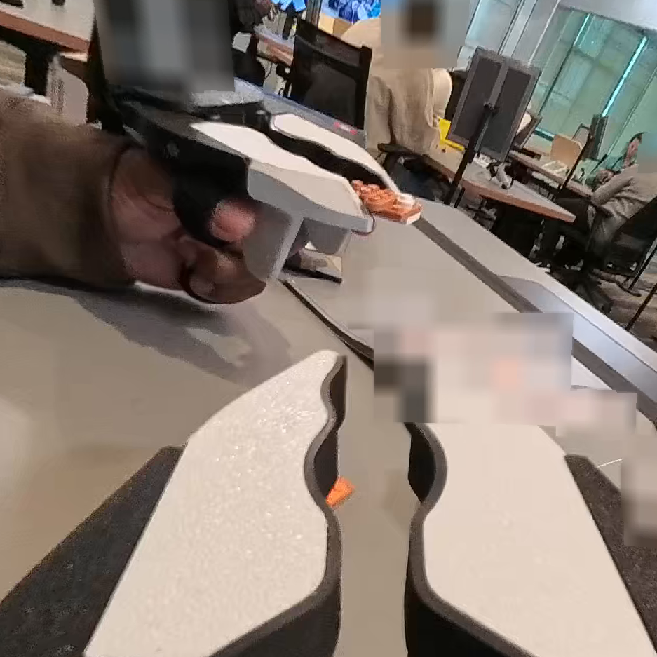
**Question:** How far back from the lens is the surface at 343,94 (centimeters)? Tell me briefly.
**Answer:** The surface at 343,94 sits 236 cm from the camera.

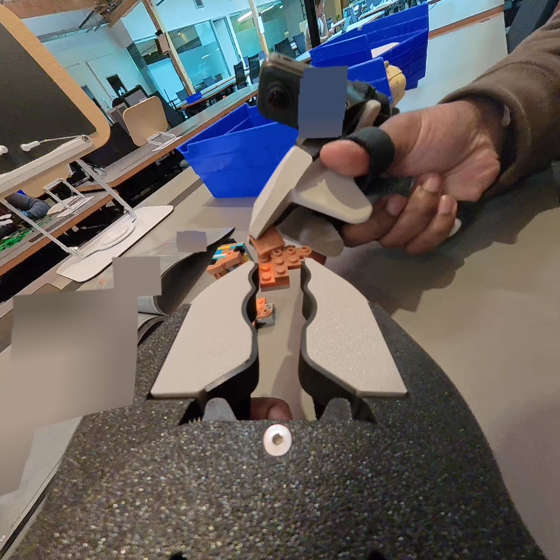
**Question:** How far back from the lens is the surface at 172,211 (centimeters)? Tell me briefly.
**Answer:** The surface at 172,211 sits 50 cm from the camera.

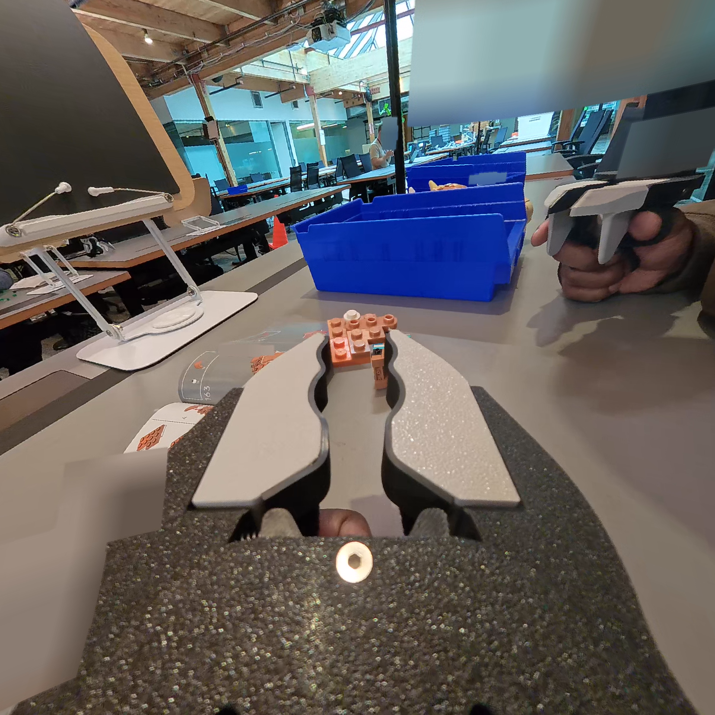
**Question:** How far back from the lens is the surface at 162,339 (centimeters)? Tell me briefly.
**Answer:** The surface at 162,339 sits 42 cm from the camera.

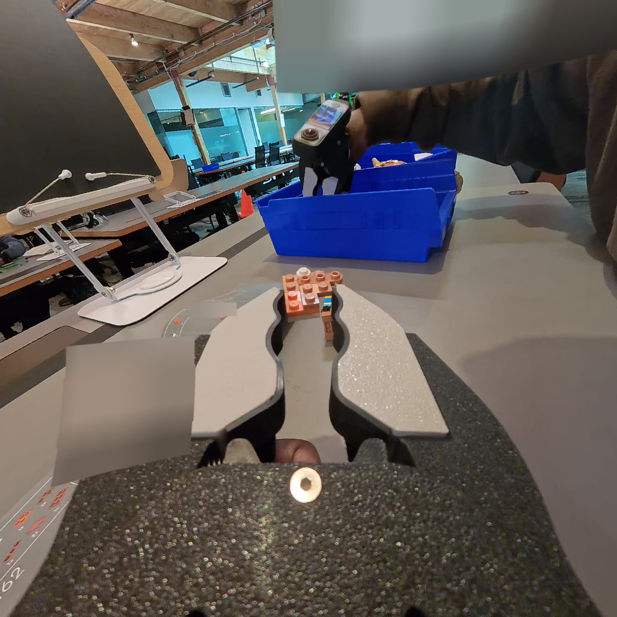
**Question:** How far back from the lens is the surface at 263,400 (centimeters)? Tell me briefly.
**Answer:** The surface at 263,400 sits 7 cm from the camera.

